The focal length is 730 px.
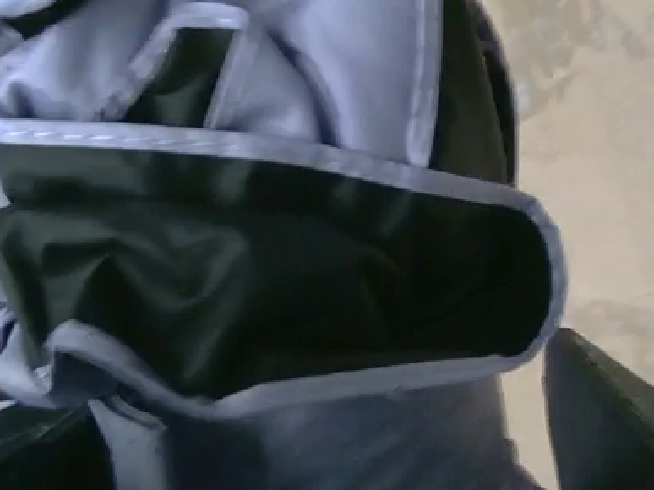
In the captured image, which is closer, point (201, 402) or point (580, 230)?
point (201, 402)

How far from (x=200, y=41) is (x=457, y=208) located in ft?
0.12

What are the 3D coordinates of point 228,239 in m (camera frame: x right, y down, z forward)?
(-0.010, -0.001, 0.081)

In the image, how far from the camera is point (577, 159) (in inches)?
17.05

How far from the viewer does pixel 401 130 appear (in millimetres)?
84

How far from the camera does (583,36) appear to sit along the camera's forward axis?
0.40 metres

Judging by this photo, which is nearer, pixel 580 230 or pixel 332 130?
pixel 332 130

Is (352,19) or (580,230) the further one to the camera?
(580,230)

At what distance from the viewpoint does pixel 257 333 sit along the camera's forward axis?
83mm

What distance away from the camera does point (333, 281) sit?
84 millimetres

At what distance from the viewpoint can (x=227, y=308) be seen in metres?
0.08

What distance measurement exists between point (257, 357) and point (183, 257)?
0.01 meters

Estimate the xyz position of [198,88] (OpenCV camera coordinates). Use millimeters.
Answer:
(-14, -18, 84)

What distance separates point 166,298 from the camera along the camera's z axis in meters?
0.08

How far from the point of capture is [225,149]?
0.08 m

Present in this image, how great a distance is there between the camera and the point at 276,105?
0.08 meters

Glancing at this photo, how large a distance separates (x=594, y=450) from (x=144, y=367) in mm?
68

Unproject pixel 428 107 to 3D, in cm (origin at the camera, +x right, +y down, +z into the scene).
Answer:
(1.2, -1.6, 8.5)

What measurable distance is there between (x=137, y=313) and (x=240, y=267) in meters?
0.01
